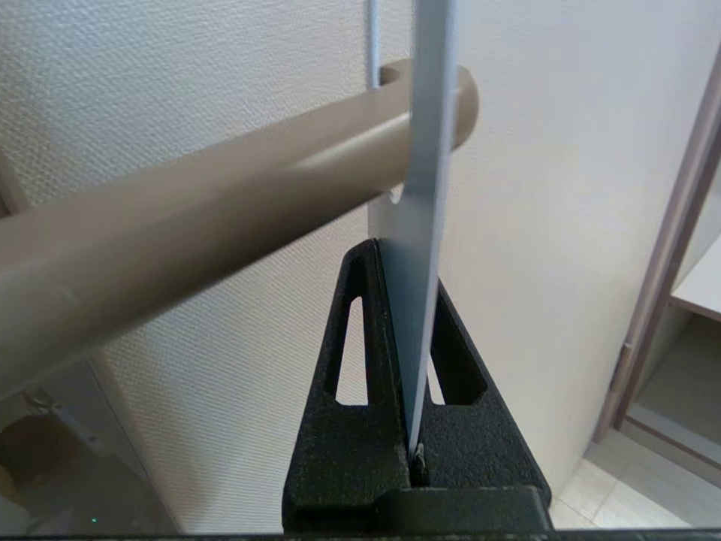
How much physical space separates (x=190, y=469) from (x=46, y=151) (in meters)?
0.146

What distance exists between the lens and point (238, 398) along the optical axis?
0.721 feet

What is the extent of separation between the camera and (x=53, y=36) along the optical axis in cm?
12.7

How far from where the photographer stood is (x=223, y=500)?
23.6 cm

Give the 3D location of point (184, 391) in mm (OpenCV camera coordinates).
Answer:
(-72, 49, 195)

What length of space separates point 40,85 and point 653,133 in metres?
0.642

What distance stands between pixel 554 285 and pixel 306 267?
14.26 inches

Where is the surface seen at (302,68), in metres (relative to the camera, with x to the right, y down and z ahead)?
(-0.023, -0.078, 0.189)

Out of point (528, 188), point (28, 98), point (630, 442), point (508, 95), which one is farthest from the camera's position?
point (630, 442)

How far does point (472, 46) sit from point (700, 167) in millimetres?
682

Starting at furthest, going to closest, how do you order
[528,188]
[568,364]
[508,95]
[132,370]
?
[568,364]
[528,188]
[508,95]
[132,370]

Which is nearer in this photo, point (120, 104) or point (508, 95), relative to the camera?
point (120, 104)

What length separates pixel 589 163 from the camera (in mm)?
463

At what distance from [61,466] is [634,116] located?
1.873ft

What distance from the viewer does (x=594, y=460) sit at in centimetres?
108.1

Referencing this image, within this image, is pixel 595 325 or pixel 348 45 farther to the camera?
pixel 595 325

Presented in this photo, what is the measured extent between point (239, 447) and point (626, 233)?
0.605 m

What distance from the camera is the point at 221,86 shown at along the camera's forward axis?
16.6 centimetres

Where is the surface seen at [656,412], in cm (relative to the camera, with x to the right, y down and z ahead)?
(64.6, 31.0, 108.6)

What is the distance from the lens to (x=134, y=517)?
197 millimetres

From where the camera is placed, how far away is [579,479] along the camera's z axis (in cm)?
105.3

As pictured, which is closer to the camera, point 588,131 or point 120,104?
point 120,104

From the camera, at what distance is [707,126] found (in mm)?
723
